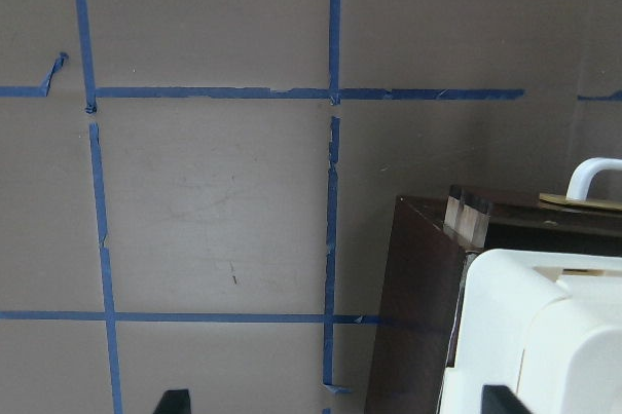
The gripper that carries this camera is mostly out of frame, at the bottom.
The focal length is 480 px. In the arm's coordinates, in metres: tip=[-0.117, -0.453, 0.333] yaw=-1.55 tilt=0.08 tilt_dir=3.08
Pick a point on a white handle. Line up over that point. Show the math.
White handle: pixel (591, 166)
Going straight down, the gripper lands at: (311, 221)
Error right in the image ~ 0.210 m
Error up in the image ~ 0.059 m
Image right, in the arm's axes = (cos(yaw), sin(yaw)) = (cos(-1.55), sin(-1.55)) = (0.021, -1.000)
Image up, in the arm's axes = (-sin(yaw), cos(yaw)) = (1.000, 0.021)
Move = error right * image right + error up * image up = 0.210 * (0.021, -1.000) + 0.059 * (1.000, 0.021) = (0.063, -0.209) m
Goal = tip + move = (-0.117, -0.453) + (0.063, -0.209) = (-0.054, -0.662) m
Distance to move = sqrt(0.063**2 + (-0.209)**2) = 0.218 m
Lined up already (within 0.02 m)? 0.218 >= 0.02, so no
